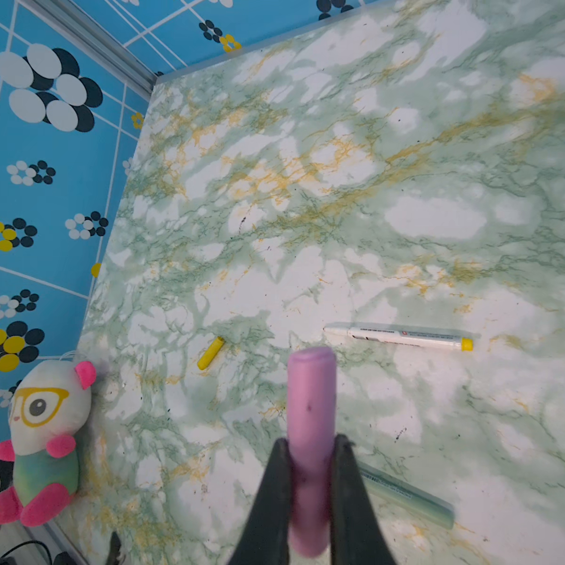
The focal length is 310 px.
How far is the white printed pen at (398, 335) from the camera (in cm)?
25.4
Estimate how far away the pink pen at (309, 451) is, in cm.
7.9
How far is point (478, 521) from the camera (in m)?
0.220
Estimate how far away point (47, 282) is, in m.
0.550
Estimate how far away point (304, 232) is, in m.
0.348
